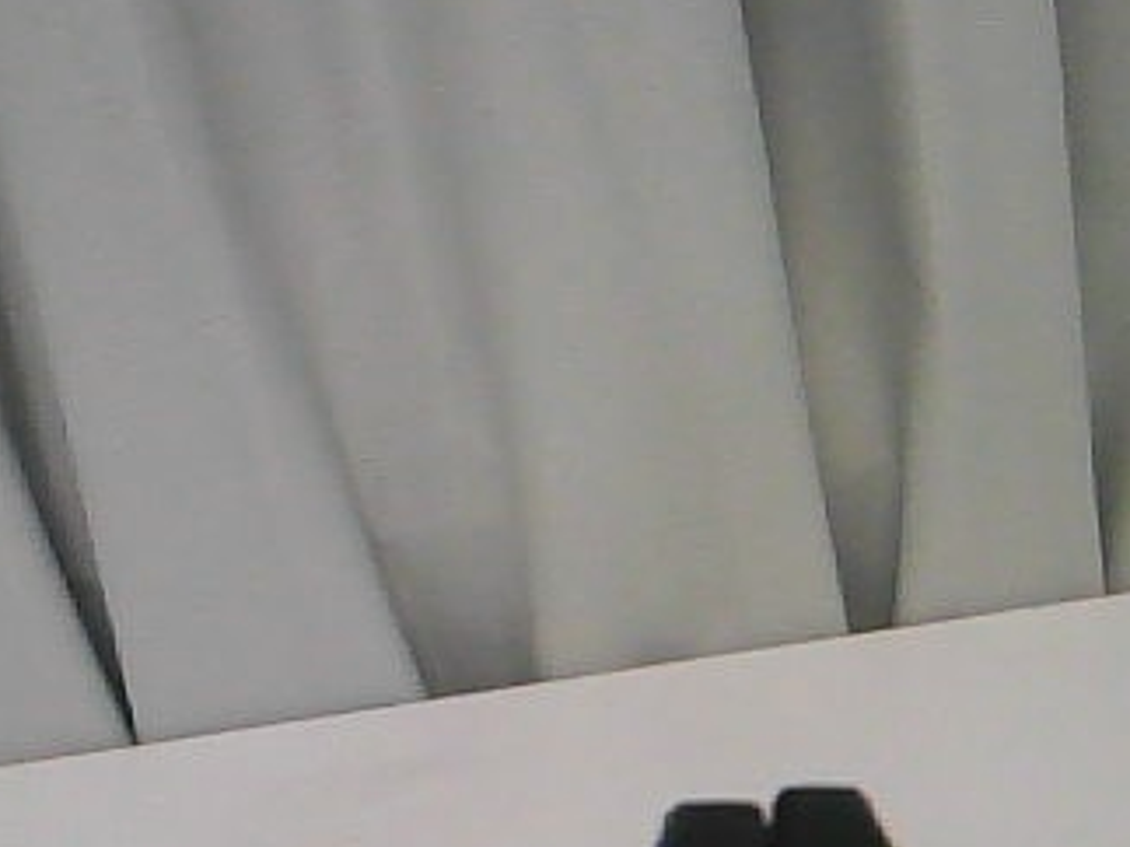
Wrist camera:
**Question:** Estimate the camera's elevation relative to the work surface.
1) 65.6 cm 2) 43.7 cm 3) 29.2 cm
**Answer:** 3

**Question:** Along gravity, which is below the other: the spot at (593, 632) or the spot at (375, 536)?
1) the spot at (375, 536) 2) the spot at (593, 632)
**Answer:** 2

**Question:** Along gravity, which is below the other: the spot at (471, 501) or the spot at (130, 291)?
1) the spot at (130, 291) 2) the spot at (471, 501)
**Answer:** 2

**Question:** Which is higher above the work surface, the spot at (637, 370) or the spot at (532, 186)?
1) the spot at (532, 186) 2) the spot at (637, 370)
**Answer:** 1

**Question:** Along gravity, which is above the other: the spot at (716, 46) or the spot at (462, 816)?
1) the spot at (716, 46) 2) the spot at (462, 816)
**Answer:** 1

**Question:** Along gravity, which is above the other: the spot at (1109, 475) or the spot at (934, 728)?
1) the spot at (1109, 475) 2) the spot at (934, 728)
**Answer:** 1

